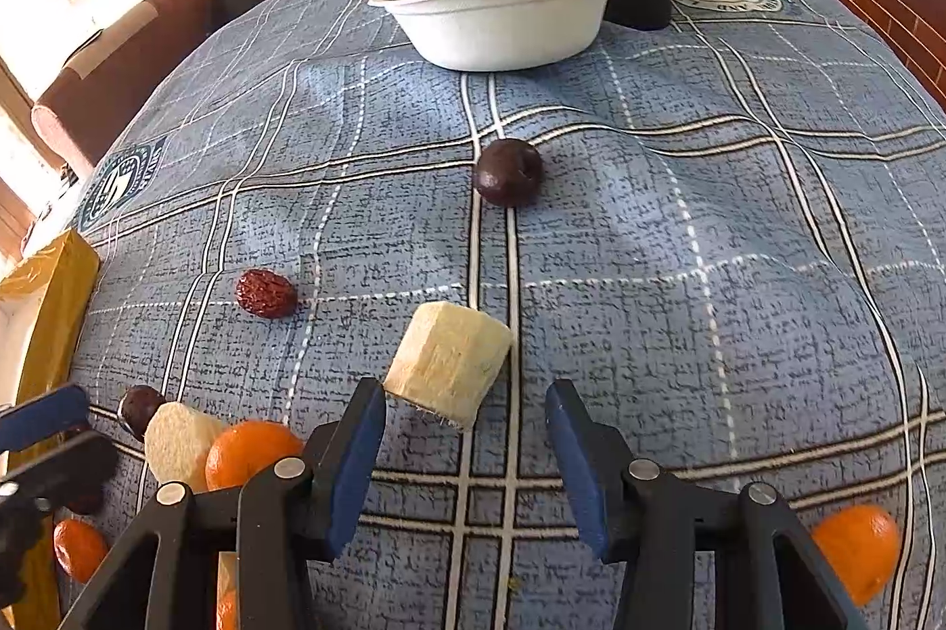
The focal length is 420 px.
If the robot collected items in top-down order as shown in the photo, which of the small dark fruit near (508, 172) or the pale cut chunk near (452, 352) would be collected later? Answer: The pale cut chunk.
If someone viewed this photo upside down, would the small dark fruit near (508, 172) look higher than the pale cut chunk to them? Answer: No.
